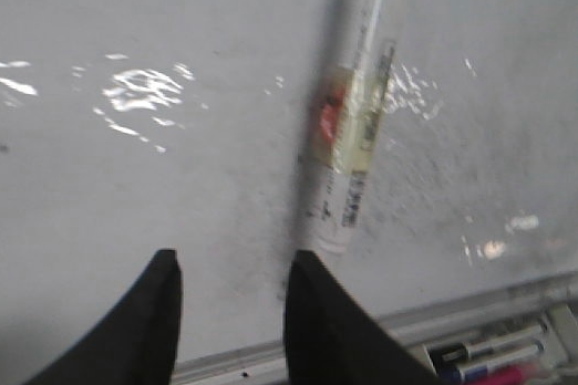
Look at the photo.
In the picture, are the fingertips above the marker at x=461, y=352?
Yes
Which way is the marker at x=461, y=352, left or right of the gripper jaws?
Right
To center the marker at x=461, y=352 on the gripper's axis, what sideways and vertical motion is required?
Right 197 mm, down 272 mm
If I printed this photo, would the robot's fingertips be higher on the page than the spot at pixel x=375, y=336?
Yes
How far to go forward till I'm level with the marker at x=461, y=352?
280 mm
